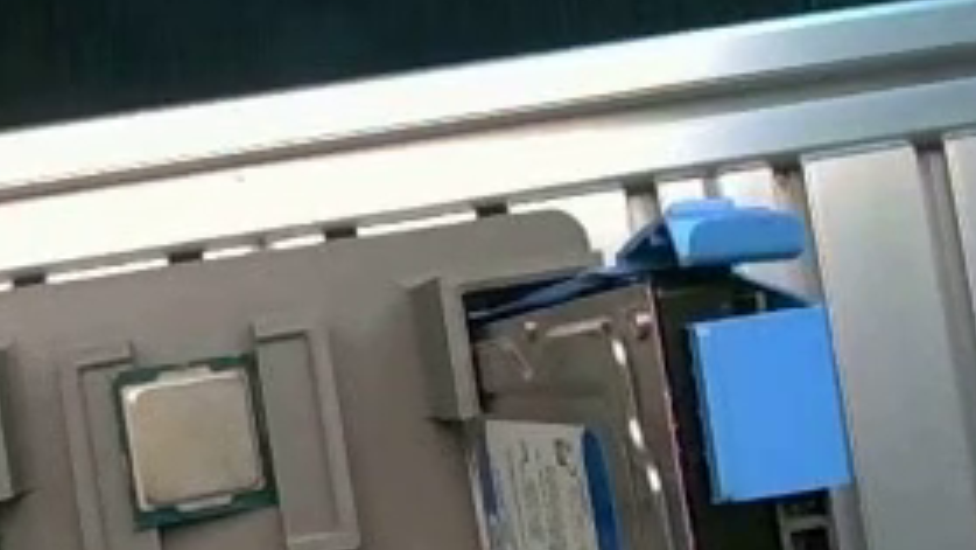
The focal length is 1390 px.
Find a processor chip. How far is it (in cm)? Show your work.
Pixel: (197, 450)
Opposite edges: (182, 365), (206, 517)
Span in the image = √((206 - 182)² + (517 - 365)²) = 154 px
Actual span ≈ 3.7 cm
Distance = focal length · actual span / span in the image = 1390 · 3.7 / 154 = 33.4 cm
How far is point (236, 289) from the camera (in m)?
0.34
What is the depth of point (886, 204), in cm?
36.4
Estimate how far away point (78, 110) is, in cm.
118.4
